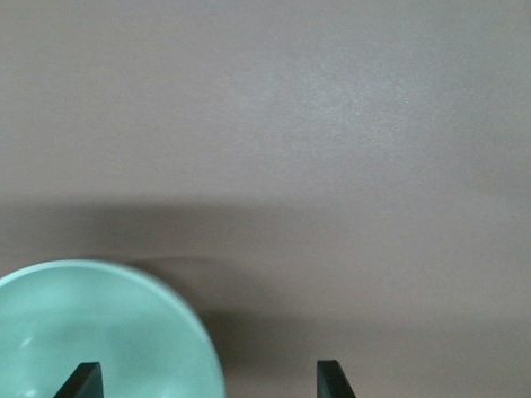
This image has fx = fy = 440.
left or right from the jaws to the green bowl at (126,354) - Left
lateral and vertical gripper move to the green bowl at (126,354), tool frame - Left by 5.1 cm, down by 2.7 cm
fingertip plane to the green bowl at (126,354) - 7.7 cm
